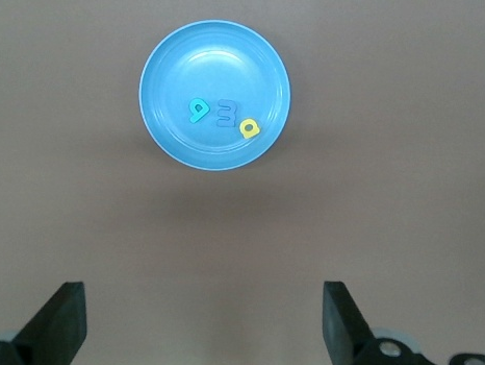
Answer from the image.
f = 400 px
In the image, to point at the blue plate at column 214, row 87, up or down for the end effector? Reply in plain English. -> In the wrist camera image, pointing straight at the blue plate requires the gripper to move up.
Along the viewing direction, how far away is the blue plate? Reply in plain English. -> The range from the camera to the blue plate is 0.545 m.
